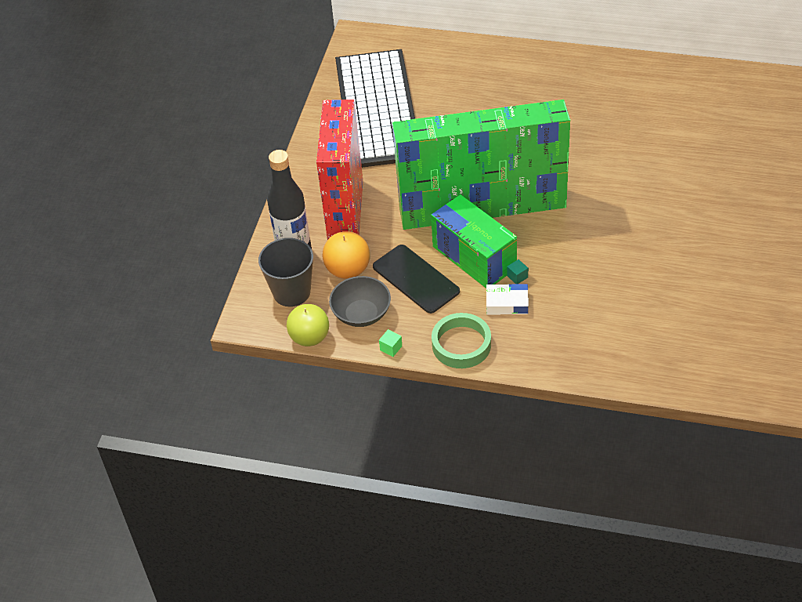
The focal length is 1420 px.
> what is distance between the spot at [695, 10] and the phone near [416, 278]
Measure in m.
About 0.76 m
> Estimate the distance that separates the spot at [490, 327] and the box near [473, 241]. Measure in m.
About 0.14 m
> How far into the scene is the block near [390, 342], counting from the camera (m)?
About 2.26 m
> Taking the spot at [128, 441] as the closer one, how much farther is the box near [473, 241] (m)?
About 0.38 m
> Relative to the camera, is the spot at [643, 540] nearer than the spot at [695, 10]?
Yes
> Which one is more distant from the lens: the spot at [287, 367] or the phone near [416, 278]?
The spot at [287, 367]
